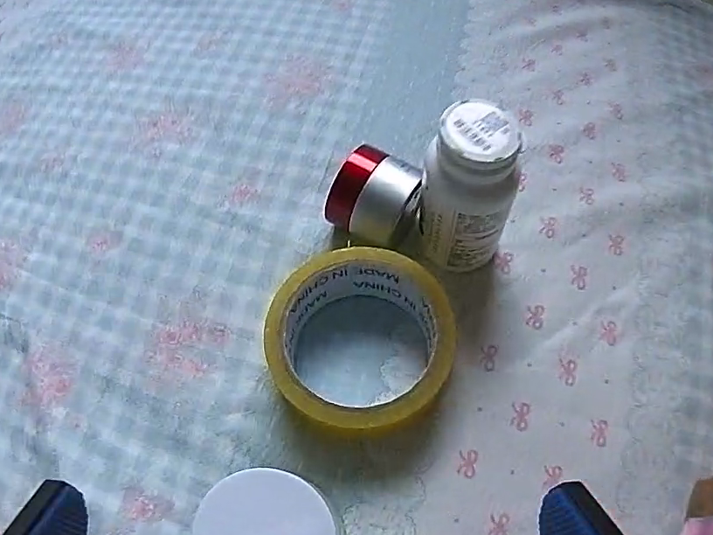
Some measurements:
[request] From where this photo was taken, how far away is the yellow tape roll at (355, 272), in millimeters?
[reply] 289
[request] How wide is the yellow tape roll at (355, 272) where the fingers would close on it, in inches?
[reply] 3.8
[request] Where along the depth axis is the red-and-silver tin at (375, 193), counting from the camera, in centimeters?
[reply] 28.2
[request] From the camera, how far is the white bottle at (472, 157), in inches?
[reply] 8.6
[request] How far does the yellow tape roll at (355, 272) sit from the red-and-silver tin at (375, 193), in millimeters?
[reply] 44
